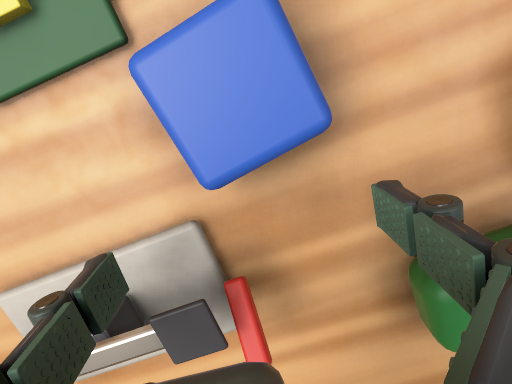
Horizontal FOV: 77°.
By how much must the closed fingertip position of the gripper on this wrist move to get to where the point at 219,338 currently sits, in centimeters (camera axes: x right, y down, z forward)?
(-1.4, 5.5, 0.5)

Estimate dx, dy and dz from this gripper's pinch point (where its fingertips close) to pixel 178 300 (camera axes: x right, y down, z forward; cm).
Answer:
(-4.8, 5.1, 5.3)

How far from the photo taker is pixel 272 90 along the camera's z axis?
5.69 inches

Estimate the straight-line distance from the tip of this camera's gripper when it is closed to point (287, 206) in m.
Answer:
0.052

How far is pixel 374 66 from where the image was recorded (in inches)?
7.30

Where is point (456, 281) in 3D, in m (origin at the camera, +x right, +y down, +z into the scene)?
(0.066, 0.029, 0.105)

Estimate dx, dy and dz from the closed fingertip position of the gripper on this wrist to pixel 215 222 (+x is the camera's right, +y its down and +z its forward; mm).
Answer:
(-22, -4, 46)

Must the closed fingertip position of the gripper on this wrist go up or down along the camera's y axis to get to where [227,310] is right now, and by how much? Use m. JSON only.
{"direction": "down", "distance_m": 0.059}

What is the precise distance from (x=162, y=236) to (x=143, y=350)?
67 mm

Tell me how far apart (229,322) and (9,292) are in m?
0.156

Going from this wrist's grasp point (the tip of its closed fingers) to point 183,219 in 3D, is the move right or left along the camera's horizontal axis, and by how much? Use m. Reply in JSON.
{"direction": "left", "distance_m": 0.043}

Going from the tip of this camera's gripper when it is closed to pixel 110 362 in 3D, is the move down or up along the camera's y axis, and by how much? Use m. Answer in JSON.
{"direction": "down", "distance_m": 0.075}

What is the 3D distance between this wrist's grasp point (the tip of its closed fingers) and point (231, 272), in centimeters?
6.7

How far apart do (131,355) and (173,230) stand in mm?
75

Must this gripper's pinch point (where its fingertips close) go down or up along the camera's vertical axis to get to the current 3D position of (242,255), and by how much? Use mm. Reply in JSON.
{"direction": "down", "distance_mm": 20}

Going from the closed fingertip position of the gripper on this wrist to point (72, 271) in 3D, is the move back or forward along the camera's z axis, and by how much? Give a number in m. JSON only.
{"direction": "forward", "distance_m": 0.048}

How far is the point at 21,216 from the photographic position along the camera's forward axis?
0.217 meters

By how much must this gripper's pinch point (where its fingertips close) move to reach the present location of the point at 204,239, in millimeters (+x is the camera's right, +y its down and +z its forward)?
(-28, 7, 42)

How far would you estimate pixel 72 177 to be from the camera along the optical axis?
0.684ft

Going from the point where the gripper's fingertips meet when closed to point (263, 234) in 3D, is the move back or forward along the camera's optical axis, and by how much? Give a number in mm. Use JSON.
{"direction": "forward", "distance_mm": 48}
